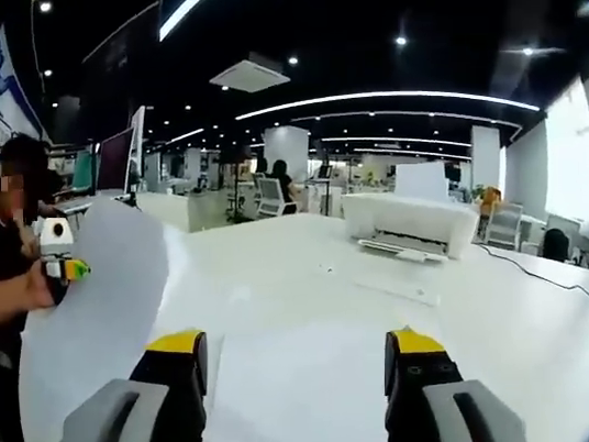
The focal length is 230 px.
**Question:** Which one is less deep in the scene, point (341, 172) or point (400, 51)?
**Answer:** point (400, 51)

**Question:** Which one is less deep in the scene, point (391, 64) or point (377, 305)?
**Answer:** point (377, 305)

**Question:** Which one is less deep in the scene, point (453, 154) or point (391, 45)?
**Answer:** point (391, 45)

